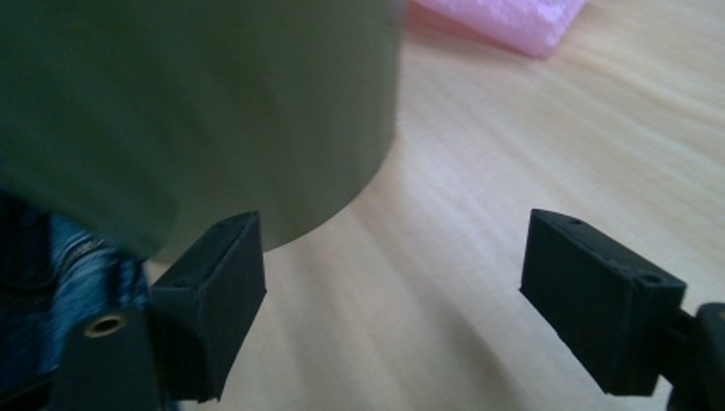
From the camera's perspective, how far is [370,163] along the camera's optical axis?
0.155 metres

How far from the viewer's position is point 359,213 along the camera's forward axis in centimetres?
15.2

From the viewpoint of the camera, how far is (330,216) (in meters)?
0.152

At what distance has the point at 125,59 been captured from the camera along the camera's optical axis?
0.080m

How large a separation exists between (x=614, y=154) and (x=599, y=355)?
0.115 meters

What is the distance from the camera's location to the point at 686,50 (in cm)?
18.7

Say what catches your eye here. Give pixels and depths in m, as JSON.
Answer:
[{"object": "bag", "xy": [513, 17], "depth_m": 0.192}, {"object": "bin wall", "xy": [212, 103], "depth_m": 0.096}]

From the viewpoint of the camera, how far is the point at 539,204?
14.5cm

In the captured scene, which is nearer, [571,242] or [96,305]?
[571,242]

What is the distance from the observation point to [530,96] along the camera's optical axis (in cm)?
18.0

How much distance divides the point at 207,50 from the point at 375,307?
3.63 inches

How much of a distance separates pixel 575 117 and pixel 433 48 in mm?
87

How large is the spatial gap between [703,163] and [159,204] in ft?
0.664

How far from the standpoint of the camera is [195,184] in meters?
0.114

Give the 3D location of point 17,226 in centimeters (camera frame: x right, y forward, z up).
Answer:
(-16.8, 18.0, -1.1)

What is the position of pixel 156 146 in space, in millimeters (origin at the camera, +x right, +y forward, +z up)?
(-55, 99, 16)

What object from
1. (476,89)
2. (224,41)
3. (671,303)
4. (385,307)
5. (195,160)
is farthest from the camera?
(476,89)

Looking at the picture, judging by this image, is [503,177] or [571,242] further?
[503,177]
